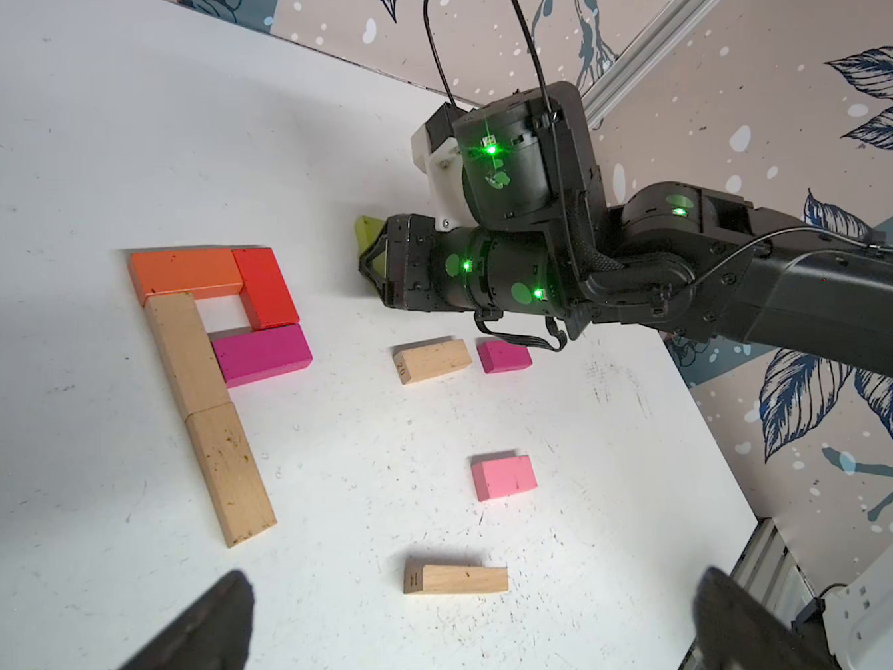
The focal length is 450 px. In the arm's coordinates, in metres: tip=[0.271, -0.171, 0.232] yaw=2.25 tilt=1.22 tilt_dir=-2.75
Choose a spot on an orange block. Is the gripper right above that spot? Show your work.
Orange block: pixel (200, 271)
Where the gripper would land: (218, 655)
Gap right in the image ≈ -0.079 m
Gap up in the image ≈ 0.197 m
Image right, in the arm's axes = (cos(yaw), sin(yaw)) = (cos(2.25), sin(2.25)) = (-0.628, 0.778)
Image up, in the arm's axes = (-sin(yaw), cos(yaw)) = (-0.778, -0.628)
Move = gap right × image right + gap up × image up = -0.079 × (-0.628, 0.778) + 0.197 × (-0.778, -0.628) = (-0.104, -0.185) m
Goal = tip + move = (0.271, -0.171) + (-0.104, -0.185) = (0.167, -0.356) m
Length of the move = √((-0.104)² + (-0.185)²) = 0.212 m
Lined up (within 0.02 m)? 0.212 ≥ 0.02, so no
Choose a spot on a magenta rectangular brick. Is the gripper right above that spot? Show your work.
Magenta rectangular brick: pixel (258, 355)
Where the gripper would land: (218, 655)
Gap right in the image ≈ -0.029 m (as if seen from straight overhead; perspective puts the point's pixel right of the landing spot)
Gap up in the image ≈ 0.156 m
Image right, in the arm's axes = (cos(yaw), sin(yaw)) = (cos(2.25), sin(2.25)) = (-0.628, 0.778)
Image up, in the arm's axes = (-sin(yaw), cos(yaw)) = (-0.778, -0.628)
Move = gap right × image right + gap up × image up = -0.029 × (-0.628, 0.778) + 0.156 × (-0.778, -0.628) = (-0.103, -0.121) m
Goal = tip + move = (0.271, -0.171) + (-0.103, -0.121) = (0.168, -0.292) m
Length of the move = √((-0.103)² + (-0.121)²) = 0.159 m
Lined up (within 0.02 m)? 0.159 ≥ 0.02, so no
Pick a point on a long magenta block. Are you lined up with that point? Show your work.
Long magenta block: pixel (502, 357)
Where the gripper would land: (218, 655)
Gap right in the image ≈ 0.189 m
Gap up in the image ≈ 0.242 m
Image right, in the arm's axes = (cos(yaw), sin(yaw)) = (cos(2.25), sin(2.25)) = (-0.628, 0.778)
Image up, in the arm's axes = (-sin(yaw), cos(yaw)) = (-0.778, -0.628)
Move = gap right × image right + gap up × image up = 0.189 × (-0.628, 0.778) + 0.242 × (-0.778, -0.628) = (-0.307, -0.005) m
Goal = tip + move = (0.271, -0.171) + (-0.307, -0.005) = (-0.036, -0.176) m
Length of the move = √((-0.307)² + (-0.005)²) = 0.307 m
Lined up (within 0.02 m)? 0.307 ≥ 0.02, so no
